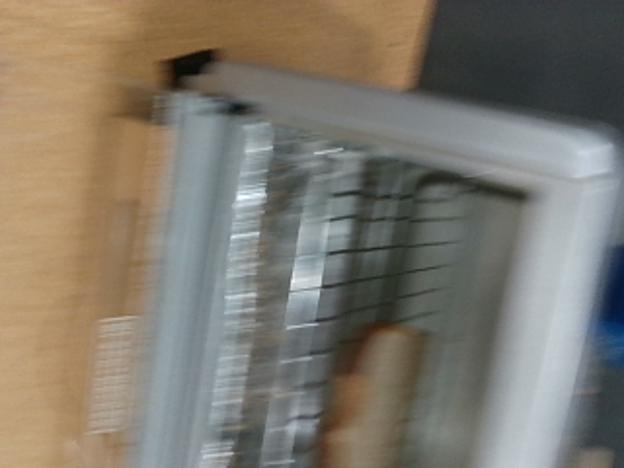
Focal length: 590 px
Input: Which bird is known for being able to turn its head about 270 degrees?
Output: The owl
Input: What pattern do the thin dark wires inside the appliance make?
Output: Evenly spaced parallel lines
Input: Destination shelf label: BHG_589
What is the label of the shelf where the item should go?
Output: BHG_589
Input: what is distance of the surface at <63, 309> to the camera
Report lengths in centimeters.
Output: 33.3 centimeters.
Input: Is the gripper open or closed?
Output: Can't tell, no gripper is clearly visible
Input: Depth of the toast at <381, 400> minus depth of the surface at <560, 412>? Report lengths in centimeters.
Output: 9.7 centimeters.
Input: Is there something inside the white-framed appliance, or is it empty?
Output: It has what looks like a piece of bread inside.
